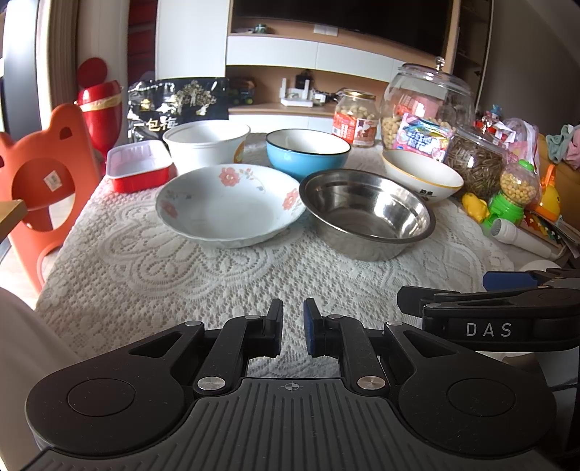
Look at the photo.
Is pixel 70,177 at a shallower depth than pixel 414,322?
No.
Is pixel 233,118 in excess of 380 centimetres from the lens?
No.
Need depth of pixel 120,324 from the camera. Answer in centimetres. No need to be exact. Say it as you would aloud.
Twenty centimetres.
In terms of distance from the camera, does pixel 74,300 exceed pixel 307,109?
No.
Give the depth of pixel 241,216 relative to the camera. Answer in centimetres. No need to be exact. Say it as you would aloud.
Thirty-five centimetres.
